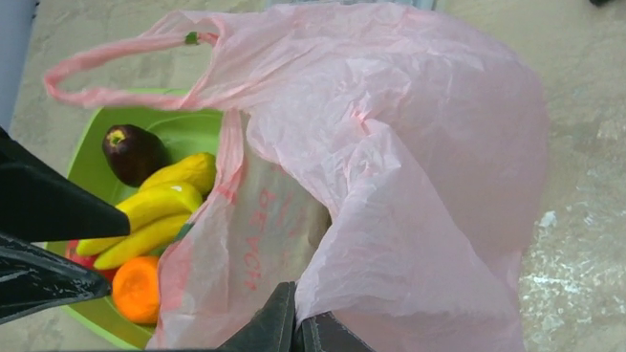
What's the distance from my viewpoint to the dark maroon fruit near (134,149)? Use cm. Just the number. 49.6
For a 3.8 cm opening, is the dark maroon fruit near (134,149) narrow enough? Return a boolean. False
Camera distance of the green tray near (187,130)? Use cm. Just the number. 53.8
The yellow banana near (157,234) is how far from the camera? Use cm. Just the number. 47.7
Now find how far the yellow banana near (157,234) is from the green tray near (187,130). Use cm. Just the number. 14.8
